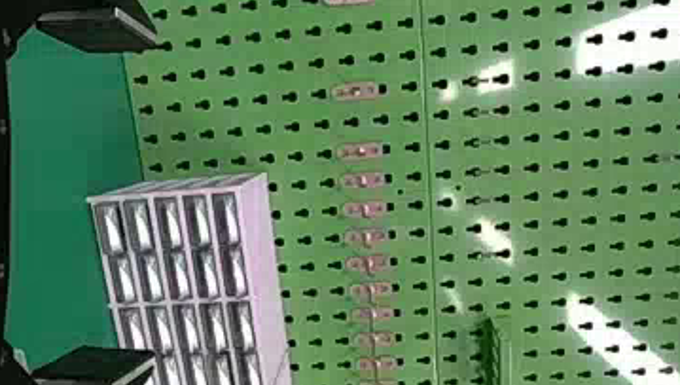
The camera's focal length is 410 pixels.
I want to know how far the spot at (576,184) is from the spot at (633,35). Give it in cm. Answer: 25.8 cm
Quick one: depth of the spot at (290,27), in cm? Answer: 67.0 cm
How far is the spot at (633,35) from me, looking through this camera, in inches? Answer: 25.8 in
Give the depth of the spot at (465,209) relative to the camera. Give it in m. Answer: 0.705 m
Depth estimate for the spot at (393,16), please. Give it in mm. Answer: 656 mm
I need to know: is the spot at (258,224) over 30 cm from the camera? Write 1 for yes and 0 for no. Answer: 1
